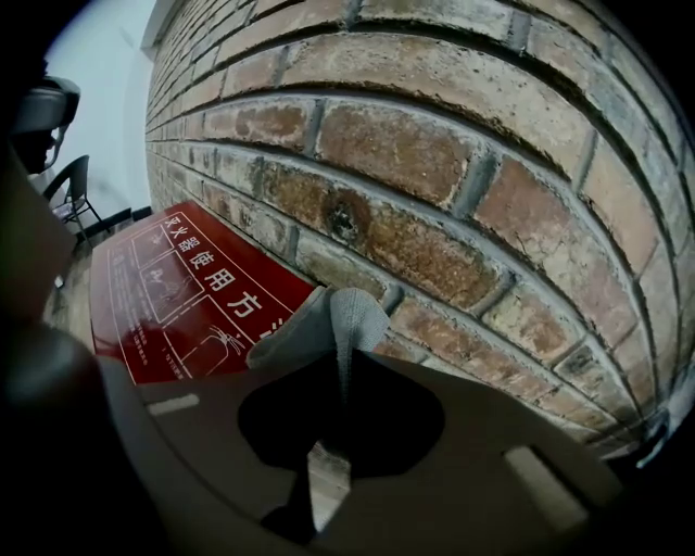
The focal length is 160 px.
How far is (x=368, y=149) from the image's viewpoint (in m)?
0.094

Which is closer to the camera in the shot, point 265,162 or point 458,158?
point 458,158

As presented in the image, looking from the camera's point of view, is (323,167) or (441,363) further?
(441,363)

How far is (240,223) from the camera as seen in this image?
20.1 cm

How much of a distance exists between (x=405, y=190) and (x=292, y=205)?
0.339 feet

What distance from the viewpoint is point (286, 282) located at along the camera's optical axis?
14.4cm

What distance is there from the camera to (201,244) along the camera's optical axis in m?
0.146

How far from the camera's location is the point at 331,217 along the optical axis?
132 millimetres

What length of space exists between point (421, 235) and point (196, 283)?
18.8cm

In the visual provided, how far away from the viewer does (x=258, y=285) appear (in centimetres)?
13.4

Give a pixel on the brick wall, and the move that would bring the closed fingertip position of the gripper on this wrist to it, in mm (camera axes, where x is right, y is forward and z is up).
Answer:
(434, 163), offset (59, -26, 119)

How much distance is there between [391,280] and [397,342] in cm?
7.5

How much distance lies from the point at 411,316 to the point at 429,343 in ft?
0.123

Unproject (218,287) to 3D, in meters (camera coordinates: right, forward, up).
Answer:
(-0.111, 0.119, -0.012)

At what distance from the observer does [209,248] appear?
0.478ft

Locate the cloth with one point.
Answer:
[332,316]

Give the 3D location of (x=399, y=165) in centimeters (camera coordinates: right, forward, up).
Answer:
(3.3, 9.1, 6.9)

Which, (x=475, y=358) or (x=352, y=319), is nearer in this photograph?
(x=352, y=319)

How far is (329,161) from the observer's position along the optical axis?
4.34 inches
